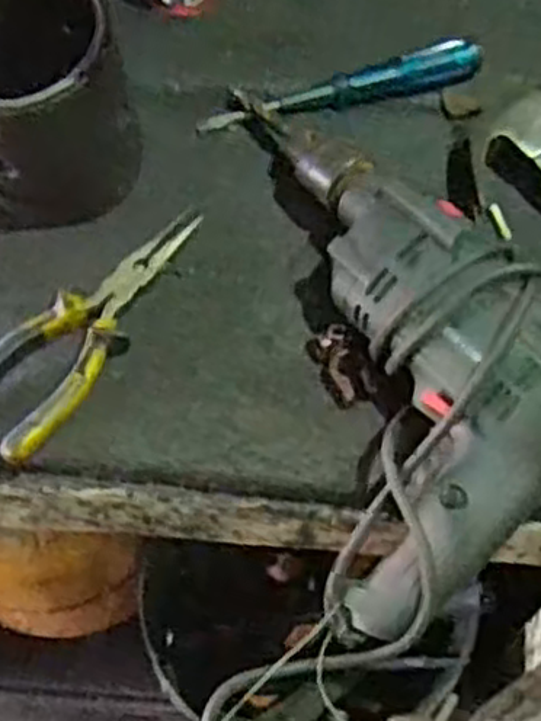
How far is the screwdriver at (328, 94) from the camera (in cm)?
68.9
